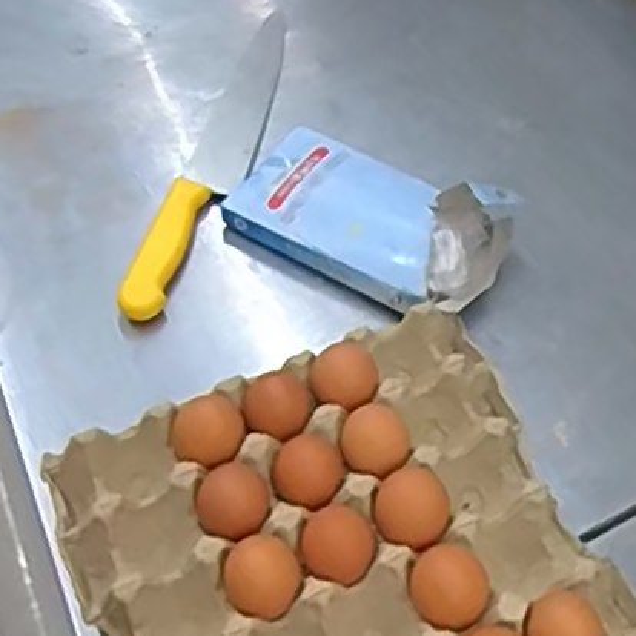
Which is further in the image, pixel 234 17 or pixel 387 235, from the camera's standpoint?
pixel 234 17

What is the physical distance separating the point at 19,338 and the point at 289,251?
208 mm

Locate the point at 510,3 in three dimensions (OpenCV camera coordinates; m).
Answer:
(0.200, -0.324, 0.935)

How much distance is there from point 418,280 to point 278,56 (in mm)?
310

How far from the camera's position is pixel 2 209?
756mm

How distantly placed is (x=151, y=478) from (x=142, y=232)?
203 mm

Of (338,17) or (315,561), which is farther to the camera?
(338,17)

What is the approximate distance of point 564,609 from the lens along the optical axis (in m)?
0.556

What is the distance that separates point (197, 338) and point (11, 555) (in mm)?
930

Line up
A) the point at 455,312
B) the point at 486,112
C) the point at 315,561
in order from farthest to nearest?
the point at 486,112, the point at 455,312, the point at 315,561

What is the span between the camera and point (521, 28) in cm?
91.0

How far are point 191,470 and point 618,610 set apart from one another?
10.73 inches

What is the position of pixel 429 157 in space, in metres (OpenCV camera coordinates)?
(0.099, -0.143, 0.822)

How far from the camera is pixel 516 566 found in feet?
1.978

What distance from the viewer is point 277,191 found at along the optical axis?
2.434ft

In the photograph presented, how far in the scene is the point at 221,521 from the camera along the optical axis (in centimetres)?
59.5

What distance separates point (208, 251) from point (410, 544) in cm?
28.5

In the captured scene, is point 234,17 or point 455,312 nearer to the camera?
point 455,312

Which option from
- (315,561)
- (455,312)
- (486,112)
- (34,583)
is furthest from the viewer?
(34,583)

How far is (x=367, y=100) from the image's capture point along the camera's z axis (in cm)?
84.4

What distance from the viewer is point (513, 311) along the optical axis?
0.727m

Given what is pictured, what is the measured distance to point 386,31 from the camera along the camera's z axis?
0.904 m

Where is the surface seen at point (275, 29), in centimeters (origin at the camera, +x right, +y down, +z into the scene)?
(-4.2, -28.4, 89.9)
